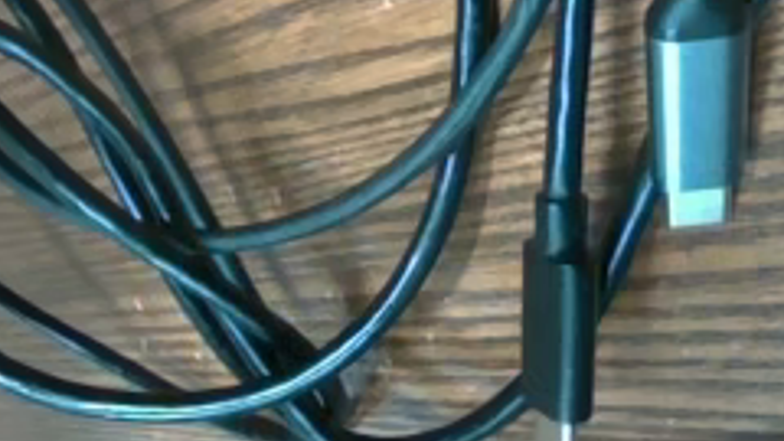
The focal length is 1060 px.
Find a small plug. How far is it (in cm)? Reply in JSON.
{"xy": [697, 21], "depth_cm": 11.1}
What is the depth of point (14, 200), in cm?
24.9
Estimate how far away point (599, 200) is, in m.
0.147
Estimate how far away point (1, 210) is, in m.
0.254
